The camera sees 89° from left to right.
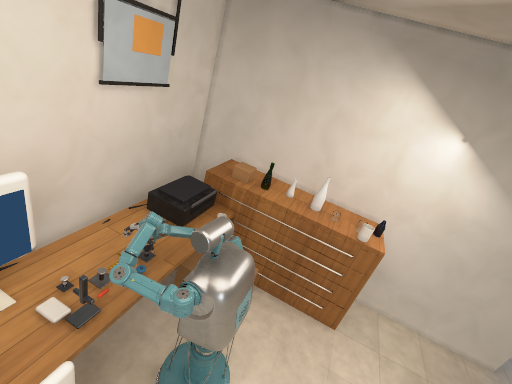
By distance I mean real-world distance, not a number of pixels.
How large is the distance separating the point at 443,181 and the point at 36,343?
9.835ft

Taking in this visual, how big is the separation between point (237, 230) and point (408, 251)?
1743 millimetres

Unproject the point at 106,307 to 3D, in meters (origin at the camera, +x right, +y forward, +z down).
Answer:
(-0.803, 1.405, 0.620)

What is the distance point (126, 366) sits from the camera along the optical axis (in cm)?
184.0

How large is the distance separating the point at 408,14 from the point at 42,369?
119.32 inches

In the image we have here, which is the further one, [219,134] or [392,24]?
[219,134]

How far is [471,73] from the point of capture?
6.646 ft

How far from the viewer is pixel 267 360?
2159mm

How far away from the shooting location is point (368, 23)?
2.170m

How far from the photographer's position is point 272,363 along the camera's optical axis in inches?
84.62

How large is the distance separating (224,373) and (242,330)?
678 mm

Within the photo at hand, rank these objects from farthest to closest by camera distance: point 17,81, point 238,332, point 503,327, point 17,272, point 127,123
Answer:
point 503,327 → point 238,332 → point 127,123 → point 17,272 → point 17,81

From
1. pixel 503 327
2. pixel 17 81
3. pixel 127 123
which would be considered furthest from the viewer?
pixel 503 327

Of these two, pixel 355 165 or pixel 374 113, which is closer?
pixel 374 113

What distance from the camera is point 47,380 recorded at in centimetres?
93.3

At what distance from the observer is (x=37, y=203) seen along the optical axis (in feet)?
5.529

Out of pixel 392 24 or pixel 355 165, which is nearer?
pixel 392 24

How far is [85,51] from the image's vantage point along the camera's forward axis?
1.561 m

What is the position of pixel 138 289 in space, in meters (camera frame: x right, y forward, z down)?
(-0.499, 1.111, 0.414)

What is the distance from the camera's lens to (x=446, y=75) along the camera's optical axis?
2.087 meters

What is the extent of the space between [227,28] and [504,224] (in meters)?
3.117

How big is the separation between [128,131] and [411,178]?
2.515m

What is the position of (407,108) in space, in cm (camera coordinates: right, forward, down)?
(130.7, 225.8, -72.0)
